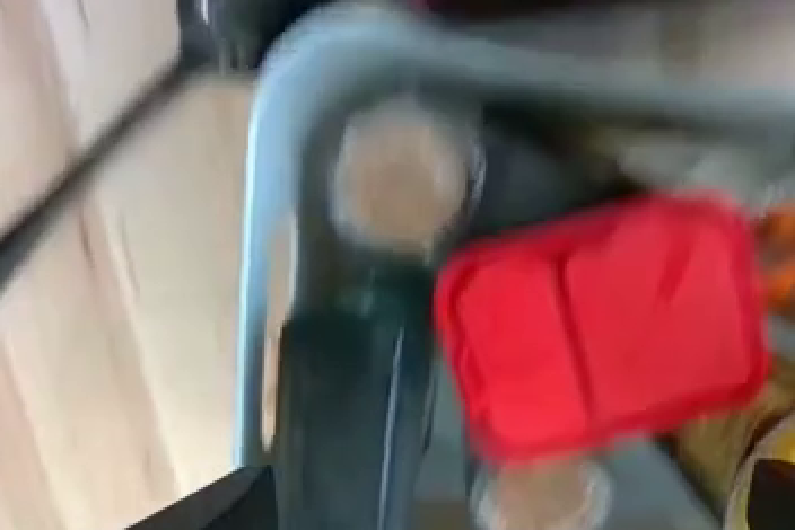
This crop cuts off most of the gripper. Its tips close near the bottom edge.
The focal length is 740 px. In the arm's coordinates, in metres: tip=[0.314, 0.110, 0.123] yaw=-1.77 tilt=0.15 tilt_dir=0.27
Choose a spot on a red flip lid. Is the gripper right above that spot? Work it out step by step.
Red flip lid: pixel (597, 305)
Going straight down, the gripper lands at: (525, 417)
Gap right in the image: about 0.014 m
Gap up in the image: about 0.023 m
Image right, in the arm's axes = (cos(yaw), sin(yaw)) = (cos(-1.77), sin(-1.77)) = (-0.198, -0.980)
Image up, in the arm's axes = (-sin(yaw), cos(yaw)) = (0.980, -0.198)
Move = gap right * image right + gap up * image up = 0.014 * (-0.198, -0.980) + 0.023 * (0.980, -0.198) = (0.020, -0.018) m
New position = tip + move = (0.314, 0.110) + (0.020, -0.018) = (0.334, 0.092) m
Length of the move = sqrt(0.020^2 + (-0.018)^2) = 0.027 m
Lined up (within 0.02 m)? 0.027 >= 0.02, so no
